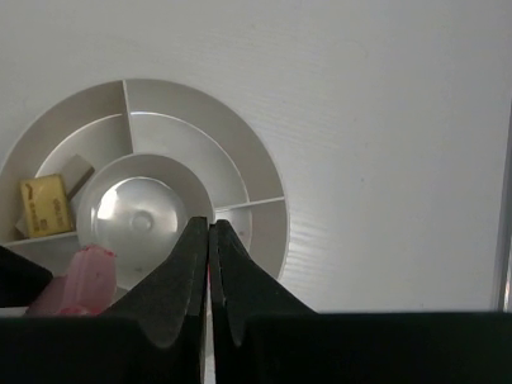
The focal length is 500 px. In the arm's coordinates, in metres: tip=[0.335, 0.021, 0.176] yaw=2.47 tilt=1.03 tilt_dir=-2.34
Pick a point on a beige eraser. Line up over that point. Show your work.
Beige eraser: at (42, 205)
Where the gripper would land: (165, 237)
Error right in the image ≈ -0.069 m
Error up in the image ≈ 0.016 m
Image right, in the arm's axes = (cos(yaw), sin(yaw)) = (cos(2.47), sin(2.47)) = (-0.783, 0.622)
Image up, in the arm's axes = (-sin(yaw), cos(yaw)) = (-0.622, -0.783)
Move = error right × image right + error up × image up = -0.069 × (-0.783, 0.622) + 0.016 × (-0.622, -0.783) = (0.044, -0.055) m
Goal = tip + move = (0.335, 0.021) + (0.044, -0.055) = (0.379, -0.034) m
Length of the move = √(0.044² + (-0.055)²) = 0.070 m
Lined up to begin with (within 0.02 m)? 0.070 ≥ 0.02, so no
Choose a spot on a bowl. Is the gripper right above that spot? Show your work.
Bowl: at (183, 110)
Where the gripper would land: (165, 237)
Error right in the image ≈ 0.003 m
Error up in the image ≈ 0.065 m
Image right, in the arm's axes = (cos(yaw), sin(yaw)) = (cos(2.47), sin(2.47)) = (-0.783, 0.622)
Image up, in the arm's axes = (-sin(yaw), cos(yaw)) = (-0.622, -0.783)
Move = error right × image right + error up × image up = 0.003 × (-0.783, 0.622) + 0.065 × (-0.622, -0.783) = (-0.043, -0.049) m
Goal = tip + move = (0.335, 0.021) + (-0.043, -0.049) = (0.292, -0.028) m
Length of the move = √((-0.043)² + (-0.049)²) = 0.065 m
Lined up (within 0.02 m)? 0.065 ≥ 0.02, so no
